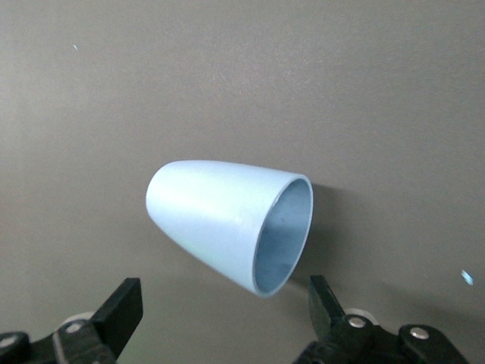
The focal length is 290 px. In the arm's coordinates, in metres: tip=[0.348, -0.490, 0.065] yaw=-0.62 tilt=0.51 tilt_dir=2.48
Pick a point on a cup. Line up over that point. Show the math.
Cup: at (239, 216)
Spot straight below the gripper: (277, 259)
Gap right in the image ~ 0.014 m (as if seen from straight overhead; perspective puts the point's pixel left of the landing spot)
Gap up in the image ~ 0.048 m
Image right, in the arm's axes = (cos(yaw), sin(yaw)) = (cos(-0.62), sin(-0.62)) = (0.814, -0.581)
Image up, in the arm's axes = (-sin(yaw), cos(yaw)) = (0.581, 0.814)
Move = gap right * image right + gap up * image up = 0.014 * (0.814, -0.581) + 0.048 * (0.581, 0.814) = (0.039, 0.031) m
Goal = tip + move = (0.348, -0.490) + (0.039, 0.031) = (0.387, -0.459) m
Length of the move = sqrt(0.039**2 + 0.031**2) = 0.050 m
Lined up already (within 0.02 m)? 0.050 >= 0.02, so no
